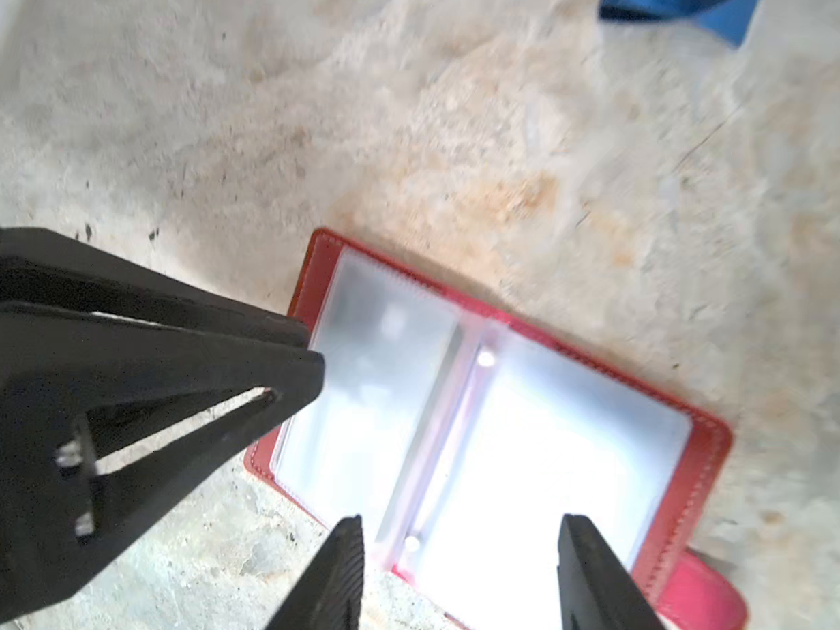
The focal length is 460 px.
If the end effector travels 1.8 inches straight along where it's pointed, does it stop short of the small blue stand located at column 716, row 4? (Y/N) Answer: Y.
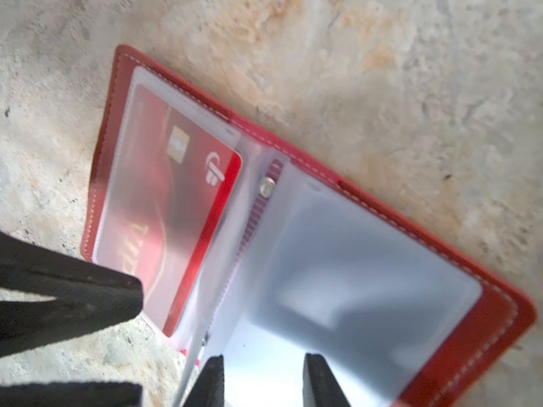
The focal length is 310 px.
If the end effector travels 5 inches straight along where it's pointed, does it stop short of the red card located at column 177, row 170? (Y/N) Answer: N.
